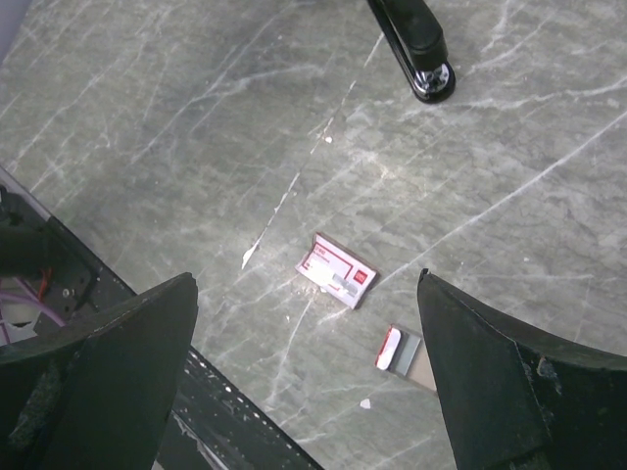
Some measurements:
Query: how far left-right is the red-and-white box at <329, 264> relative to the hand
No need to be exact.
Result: Right 12mm.
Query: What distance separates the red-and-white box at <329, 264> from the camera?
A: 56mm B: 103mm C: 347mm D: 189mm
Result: C
